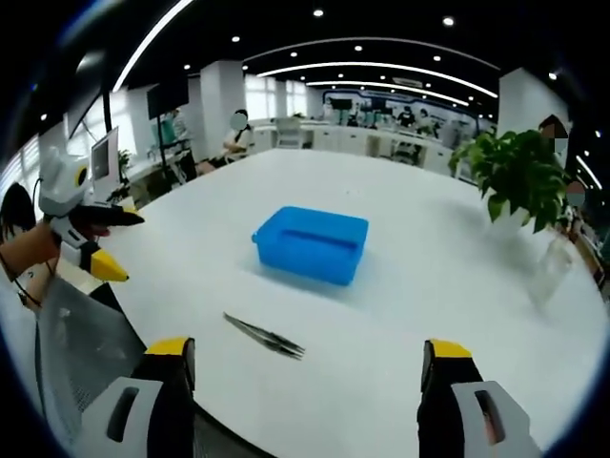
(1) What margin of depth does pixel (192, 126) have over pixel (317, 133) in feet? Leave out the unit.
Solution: 3.2
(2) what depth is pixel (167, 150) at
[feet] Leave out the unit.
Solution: 5.9
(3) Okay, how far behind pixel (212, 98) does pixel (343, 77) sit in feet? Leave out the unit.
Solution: 4.3
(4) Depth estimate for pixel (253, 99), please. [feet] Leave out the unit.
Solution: 14.1
